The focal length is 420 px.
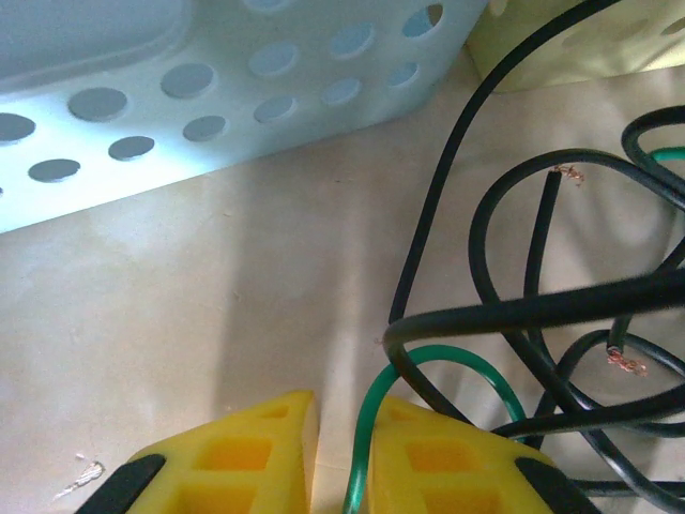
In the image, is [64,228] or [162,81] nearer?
[162,81]

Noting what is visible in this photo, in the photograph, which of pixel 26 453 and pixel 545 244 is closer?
pixel 26 453

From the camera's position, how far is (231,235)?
104 millimetres

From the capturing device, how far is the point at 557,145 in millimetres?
121

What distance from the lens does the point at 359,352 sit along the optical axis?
0.327 feet

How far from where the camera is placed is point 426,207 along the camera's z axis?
0.110 m

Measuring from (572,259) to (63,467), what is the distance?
0.427 feet

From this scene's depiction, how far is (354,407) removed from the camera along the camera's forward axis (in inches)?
3.79

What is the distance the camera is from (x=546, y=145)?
121 mm

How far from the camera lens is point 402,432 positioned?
2.85 inches

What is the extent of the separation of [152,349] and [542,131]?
0.394ft

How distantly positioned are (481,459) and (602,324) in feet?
0.211

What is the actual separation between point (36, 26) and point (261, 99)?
7.7 centimetres

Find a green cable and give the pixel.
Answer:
(369, 429)

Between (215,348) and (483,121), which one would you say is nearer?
(215,348)

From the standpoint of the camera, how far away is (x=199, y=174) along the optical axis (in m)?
0.107

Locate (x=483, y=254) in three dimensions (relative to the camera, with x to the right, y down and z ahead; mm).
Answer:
(35, -1, 99)

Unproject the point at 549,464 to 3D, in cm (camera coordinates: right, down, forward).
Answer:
(3.2, 3.1, 6.3)
